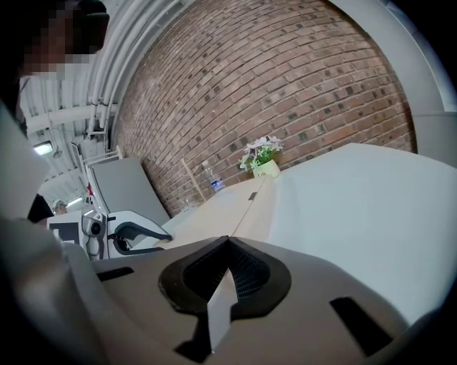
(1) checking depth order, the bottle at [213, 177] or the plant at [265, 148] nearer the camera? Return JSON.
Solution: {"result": "plant"}
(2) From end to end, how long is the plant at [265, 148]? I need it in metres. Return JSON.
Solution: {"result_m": 0.213}
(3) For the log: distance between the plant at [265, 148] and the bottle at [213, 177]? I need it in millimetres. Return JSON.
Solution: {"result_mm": 290}
